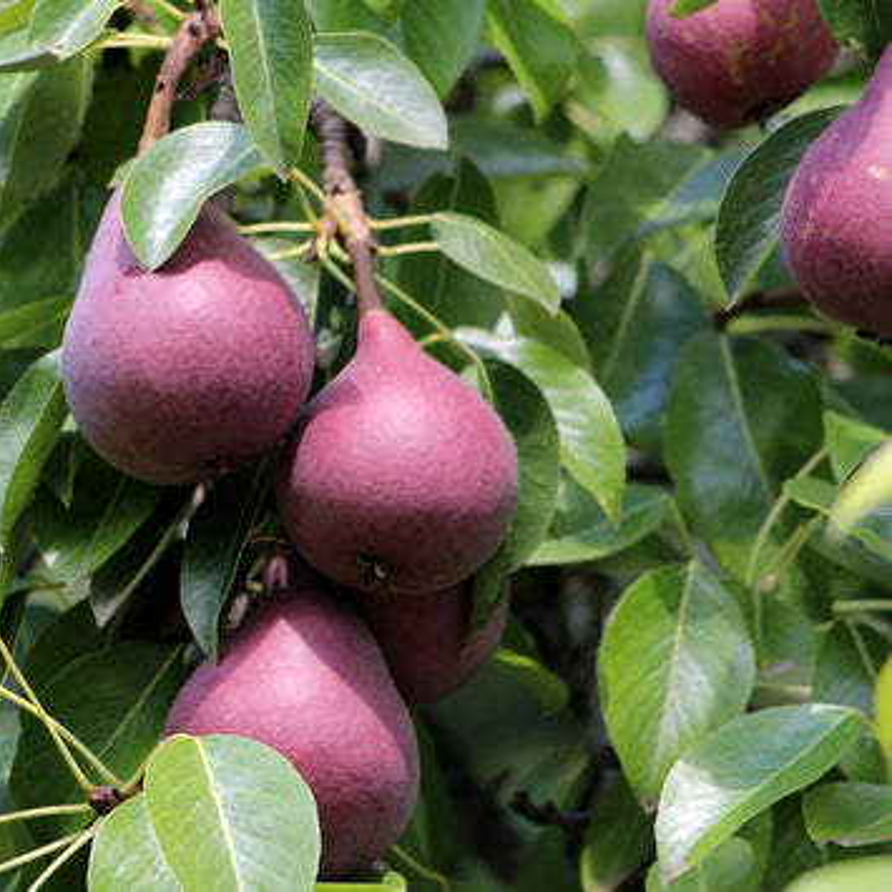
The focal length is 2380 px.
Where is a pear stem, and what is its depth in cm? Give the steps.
Location: (345, 202)
Endpoints: (317, 94), (373, 307)
Size in pixels = √((373 − 317)² + (307 − 94)²) = 220 px
True size ≈ 6.7 cm
Distance = focal length × true size ÷ size in pixels = 2380 × 6.7 ÷ 220 = 72.5 cm
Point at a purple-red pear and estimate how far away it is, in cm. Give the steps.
Location: (315, 717)
Endpoints: (250, 616), (395, 837)
Size in pixels = √((395 − 250)² + (837 − 616)²) = 264 px
True size ≈ 7.1 cm
Distance = focal length × true size ÷ size in pixels = 2380 × 7.1 ÷ 264 = 64.0 cm
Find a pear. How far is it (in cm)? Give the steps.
Location: (184, 355)
Endpoints: (116, 192), (207, 478)
Size in pixels = √((207 − 116)² + (478 − 192)²) = 300 px
True size ≈ 7.9 cm
Distance = focal length × true size ÷ size in pixels = 2380 × 7.9 ÷ 300 = 62.7 cm
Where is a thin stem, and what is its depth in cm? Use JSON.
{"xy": [3, 820], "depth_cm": 65.5}
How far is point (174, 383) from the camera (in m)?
0.621
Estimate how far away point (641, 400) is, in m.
0.876
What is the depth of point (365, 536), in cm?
63.1
